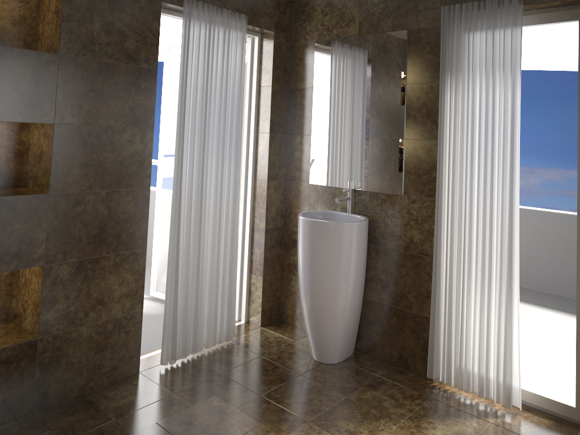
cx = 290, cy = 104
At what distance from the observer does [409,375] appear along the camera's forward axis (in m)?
2.96

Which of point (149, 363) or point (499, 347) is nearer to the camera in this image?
point (499, 347)

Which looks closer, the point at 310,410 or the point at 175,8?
the point at 310,410

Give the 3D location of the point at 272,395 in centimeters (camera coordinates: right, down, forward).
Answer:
(-10, 158, 267)

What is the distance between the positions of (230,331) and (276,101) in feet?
5.37

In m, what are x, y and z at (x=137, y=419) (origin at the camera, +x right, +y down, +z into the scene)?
(-0.75, 1.54, 2.40)

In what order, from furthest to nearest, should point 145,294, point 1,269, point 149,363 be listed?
1. point 145,294
2. point 149,363
3. point 1,269

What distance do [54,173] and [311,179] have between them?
1785 millimetres

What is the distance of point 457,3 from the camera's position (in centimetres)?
299

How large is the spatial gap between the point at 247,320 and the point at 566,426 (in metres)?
2.11

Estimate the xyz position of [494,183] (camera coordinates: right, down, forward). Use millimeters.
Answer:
(1155, 442, 2761)

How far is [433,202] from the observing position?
9.85 ft

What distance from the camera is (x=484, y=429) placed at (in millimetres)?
2438

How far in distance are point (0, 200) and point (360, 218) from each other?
6.84ft

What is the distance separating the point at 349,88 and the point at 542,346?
233 cm

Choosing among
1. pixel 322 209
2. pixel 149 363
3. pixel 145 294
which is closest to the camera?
pixel 149 363

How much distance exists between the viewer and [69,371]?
2.56 m

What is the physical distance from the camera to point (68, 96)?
2562 mm

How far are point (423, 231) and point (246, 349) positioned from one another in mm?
1403

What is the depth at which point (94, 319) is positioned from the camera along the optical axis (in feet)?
8.72

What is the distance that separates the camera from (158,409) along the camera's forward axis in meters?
2.49

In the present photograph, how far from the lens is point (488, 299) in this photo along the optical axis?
8.87 ft

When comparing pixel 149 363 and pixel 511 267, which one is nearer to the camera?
pixel 511 267
